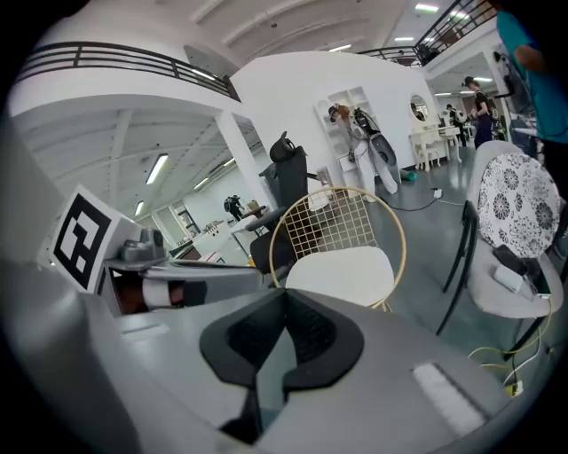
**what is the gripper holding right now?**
nothing, it's empty

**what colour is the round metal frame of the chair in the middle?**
the chair's round frame is gold.

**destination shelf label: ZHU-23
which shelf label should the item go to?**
ZHU-23

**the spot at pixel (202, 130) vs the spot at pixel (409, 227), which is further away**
the spot at pixel (202, 130)

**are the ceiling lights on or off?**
they're on

